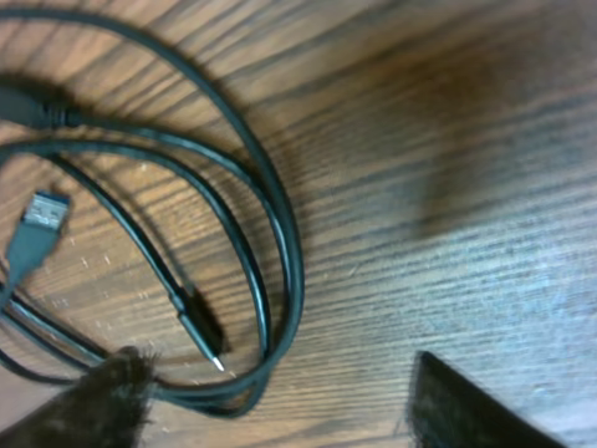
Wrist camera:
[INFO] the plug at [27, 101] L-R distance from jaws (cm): left by 8
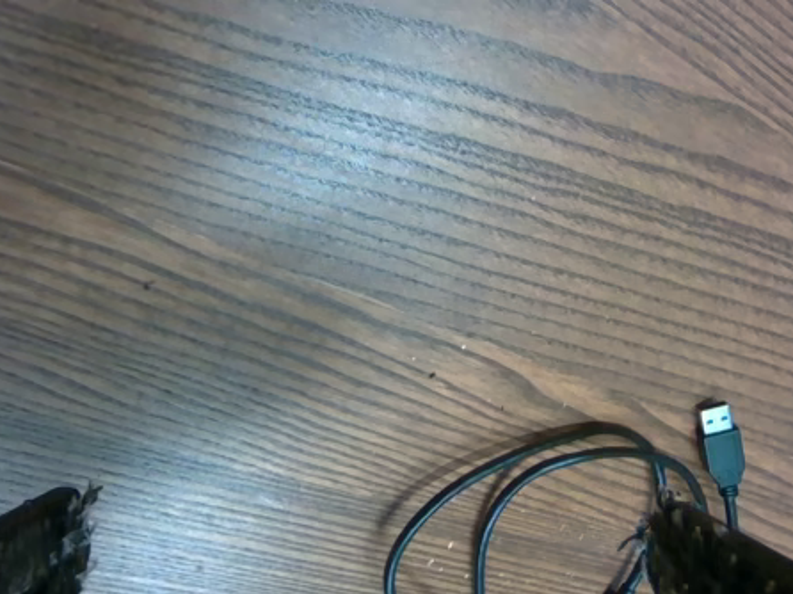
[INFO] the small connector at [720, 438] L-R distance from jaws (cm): right by 16
